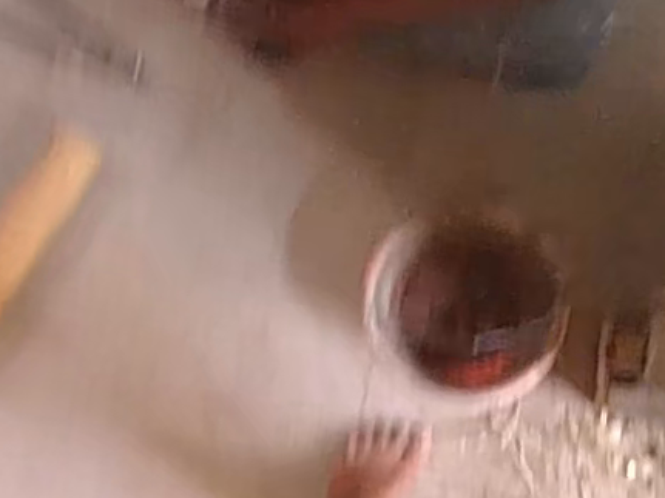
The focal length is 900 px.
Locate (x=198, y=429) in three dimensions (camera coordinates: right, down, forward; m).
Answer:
(-0.175, 0.242, 1.227)

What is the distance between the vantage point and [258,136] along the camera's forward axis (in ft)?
4.031

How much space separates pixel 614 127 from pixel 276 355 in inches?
22.51

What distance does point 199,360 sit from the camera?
123.7cm

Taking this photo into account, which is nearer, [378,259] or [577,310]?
[378,259]

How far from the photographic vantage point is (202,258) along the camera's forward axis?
1.248 meters

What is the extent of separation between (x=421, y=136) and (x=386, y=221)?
5.06 inches

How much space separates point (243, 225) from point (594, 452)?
1.861 feet

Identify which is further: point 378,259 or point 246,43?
point 246,43

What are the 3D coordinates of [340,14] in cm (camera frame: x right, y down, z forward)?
(1.4, -29.8, 118.3)

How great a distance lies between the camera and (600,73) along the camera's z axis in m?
1.233

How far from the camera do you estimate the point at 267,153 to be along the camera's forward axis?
123.1cm

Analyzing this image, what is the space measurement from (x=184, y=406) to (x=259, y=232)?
0.253m

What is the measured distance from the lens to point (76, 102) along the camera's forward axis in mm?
1266

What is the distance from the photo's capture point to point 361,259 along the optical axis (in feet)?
4.048

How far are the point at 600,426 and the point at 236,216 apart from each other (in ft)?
1.866

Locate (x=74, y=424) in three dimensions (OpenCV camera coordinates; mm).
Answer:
(-335, 235, 1241)

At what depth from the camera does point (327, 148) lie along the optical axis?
122.2 cm

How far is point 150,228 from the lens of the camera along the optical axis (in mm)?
1252

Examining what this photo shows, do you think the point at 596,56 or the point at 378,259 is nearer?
the point at 378,259

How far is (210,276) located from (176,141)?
0.184 meters
